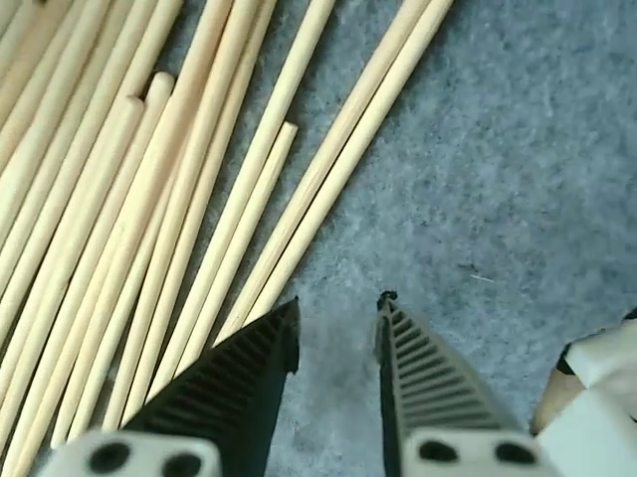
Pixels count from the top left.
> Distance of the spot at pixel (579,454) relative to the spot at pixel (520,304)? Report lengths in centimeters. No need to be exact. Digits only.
5
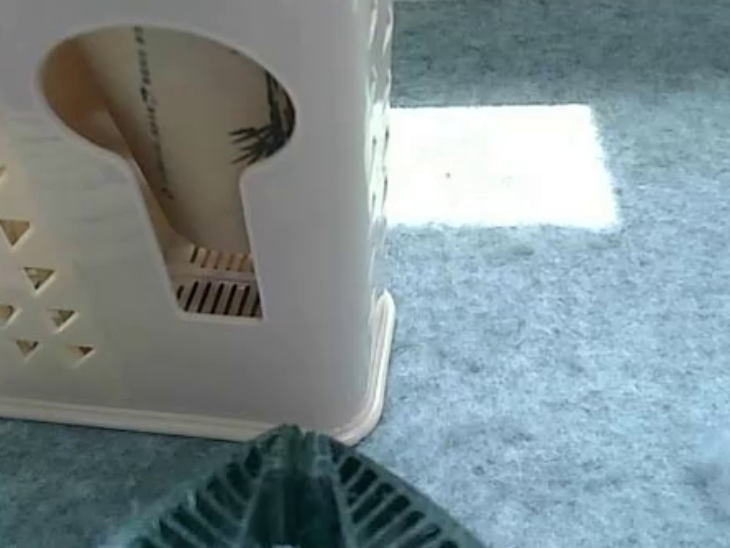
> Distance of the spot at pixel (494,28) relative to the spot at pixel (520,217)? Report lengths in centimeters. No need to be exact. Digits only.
16
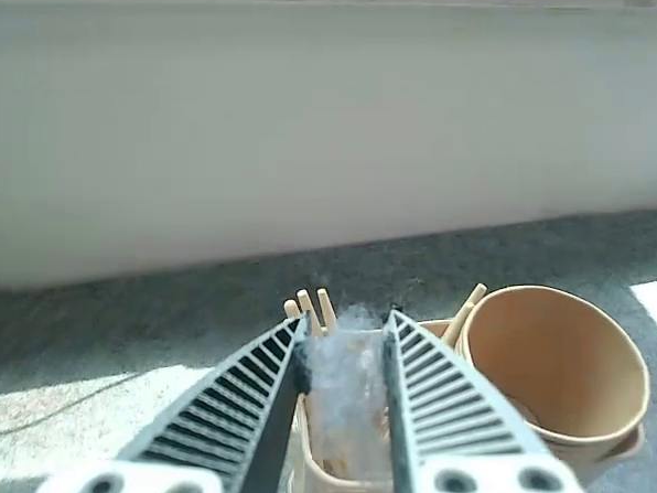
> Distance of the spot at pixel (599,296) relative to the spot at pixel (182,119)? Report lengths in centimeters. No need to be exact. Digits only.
42
